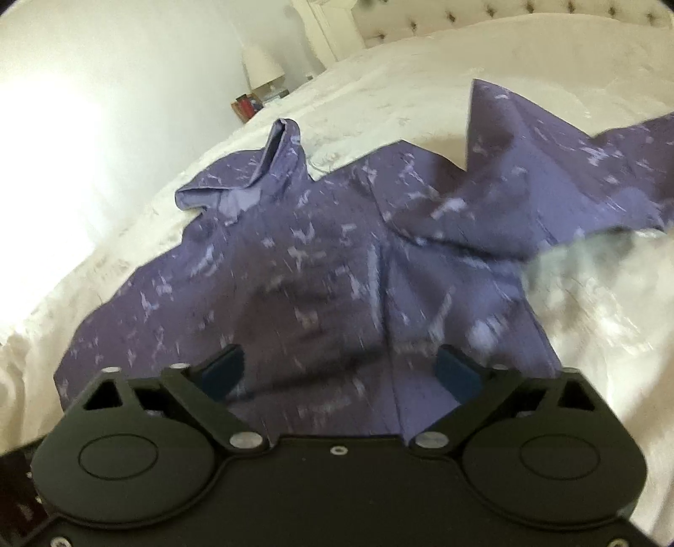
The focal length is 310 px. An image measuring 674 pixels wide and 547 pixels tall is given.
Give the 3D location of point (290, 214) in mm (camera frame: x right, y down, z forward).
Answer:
(-50, -65, 305)

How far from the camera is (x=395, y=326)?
0.527ft

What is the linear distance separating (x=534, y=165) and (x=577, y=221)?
0.123 ft

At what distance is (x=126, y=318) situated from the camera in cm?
29.8

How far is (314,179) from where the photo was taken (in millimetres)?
364

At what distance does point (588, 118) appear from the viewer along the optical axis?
0.241 meters

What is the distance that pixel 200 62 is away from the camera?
122.4 centimetres

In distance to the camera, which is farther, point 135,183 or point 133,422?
point 135,183

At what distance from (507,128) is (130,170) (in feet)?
4.982

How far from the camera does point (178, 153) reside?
1.299 metres

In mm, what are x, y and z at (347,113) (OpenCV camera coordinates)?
(13, -324, 551)

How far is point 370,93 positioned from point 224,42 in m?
1.298

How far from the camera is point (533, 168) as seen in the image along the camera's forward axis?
0.135 metres

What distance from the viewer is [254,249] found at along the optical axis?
296 mm

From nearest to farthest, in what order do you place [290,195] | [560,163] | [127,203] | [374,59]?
1. [560,163]
2. [290,195]
3. [374,59]
4. [127,203]

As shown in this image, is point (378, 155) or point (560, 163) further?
point (378, 155)

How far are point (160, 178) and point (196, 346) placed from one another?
54.58 inches

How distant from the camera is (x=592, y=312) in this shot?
12.1 cm

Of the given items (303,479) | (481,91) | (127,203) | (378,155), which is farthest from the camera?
(127,203)

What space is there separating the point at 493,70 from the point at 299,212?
50.9 centimetres

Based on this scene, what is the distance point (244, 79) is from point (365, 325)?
5.792 ft

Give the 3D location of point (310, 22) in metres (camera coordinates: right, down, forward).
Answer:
(-0.135, -1.145, 1.049)

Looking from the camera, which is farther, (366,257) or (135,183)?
(135,183)
